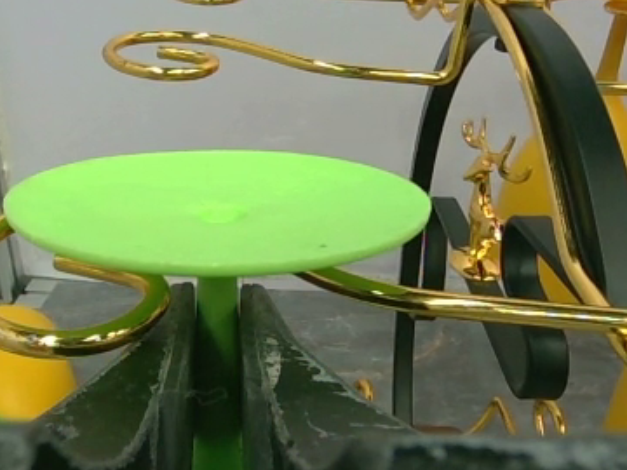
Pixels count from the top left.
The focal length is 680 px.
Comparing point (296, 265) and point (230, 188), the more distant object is point (230, 188).
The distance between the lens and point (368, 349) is 539 mm.
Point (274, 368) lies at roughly 97 mm from the camera.
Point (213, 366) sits 121 mm from the camera.
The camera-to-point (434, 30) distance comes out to 526 mm.
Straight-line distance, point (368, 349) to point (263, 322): 431 mm.
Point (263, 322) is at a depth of 117 mm.
